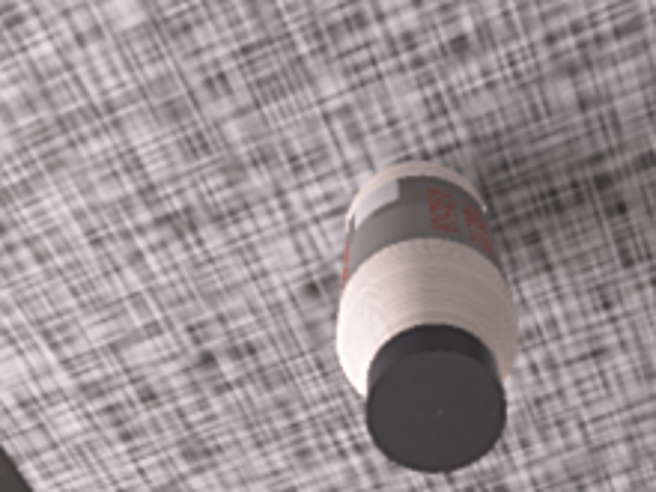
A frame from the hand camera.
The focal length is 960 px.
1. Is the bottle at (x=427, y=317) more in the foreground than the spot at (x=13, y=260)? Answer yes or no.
yes
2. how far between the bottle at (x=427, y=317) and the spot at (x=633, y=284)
The real-world distance between the bottle at (x=427, y=317) and the spot at (x=633, y=284) is approximately 0.125 metres.
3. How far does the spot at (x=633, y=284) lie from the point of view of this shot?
In camera coordinates, the spot at (x=633, y=284) has a depth of 0.305 metres.
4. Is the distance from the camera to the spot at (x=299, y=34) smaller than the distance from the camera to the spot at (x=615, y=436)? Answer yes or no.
yes
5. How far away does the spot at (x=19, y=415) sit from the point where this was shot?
The distance from the camera to the spot at (x=19, y=415) is 0.334 metres.
